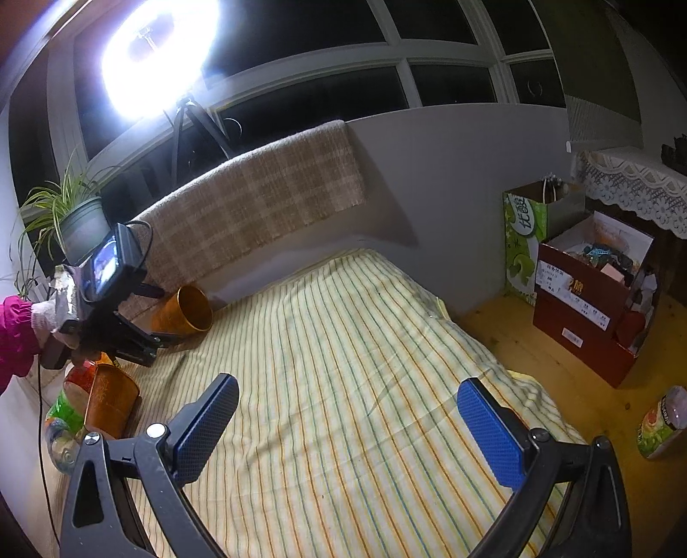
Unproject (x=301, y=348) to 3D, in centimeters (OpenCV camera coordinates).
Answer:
(-4.2, 4.7, 24.5)

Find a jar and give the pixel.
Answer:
(661, 423)

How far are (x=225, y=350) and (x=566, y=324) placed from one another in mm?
552

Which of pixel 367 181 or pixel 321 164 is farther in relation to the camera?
pixel 367 181

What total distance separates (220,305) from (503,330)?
0.546m

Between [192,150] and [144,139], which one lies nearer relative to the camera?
[192,150]

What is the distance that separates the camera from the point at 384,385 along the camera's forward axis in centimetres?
18.4

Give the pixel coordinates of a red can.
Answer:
[79,377]

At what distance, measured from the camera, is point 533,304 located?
485 millimetres

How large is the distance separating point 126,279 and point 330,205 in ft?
0.907

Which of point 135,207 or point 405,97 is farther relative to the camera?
point 405,97

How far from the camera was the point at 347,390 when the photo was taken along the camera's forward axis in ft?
0.624

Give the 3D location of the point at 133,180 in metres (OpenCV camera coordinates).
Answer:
(-0.941, -0.526, 0.800)

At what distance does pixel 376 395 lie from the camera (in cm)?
17.8

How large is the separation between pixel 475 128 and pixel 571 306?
35.7 centimetres

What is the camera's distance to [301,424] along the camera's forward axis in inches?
6.88

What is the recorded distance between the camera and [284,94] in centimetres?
84.5

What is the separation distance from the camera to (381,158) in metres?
0.353

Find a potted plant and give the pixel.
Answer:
[73, 219]

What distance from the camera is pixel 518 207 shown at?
418 mm
